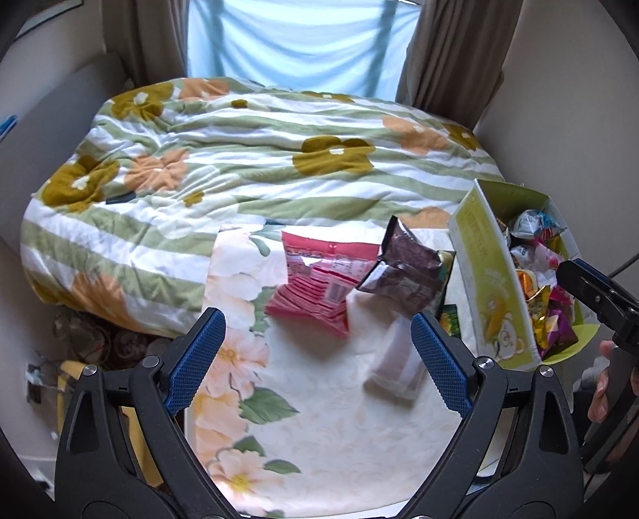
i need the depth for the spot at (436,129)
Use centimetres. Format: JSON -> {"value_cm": 103.4}
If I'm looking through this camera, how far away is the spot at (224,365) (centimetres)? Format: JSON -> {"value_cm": 26.4}
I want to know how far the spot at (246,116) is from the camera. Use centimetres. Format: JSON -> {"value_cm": 80.7}
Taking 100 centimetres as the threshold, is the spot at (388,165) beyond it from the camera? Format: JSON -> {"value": false}
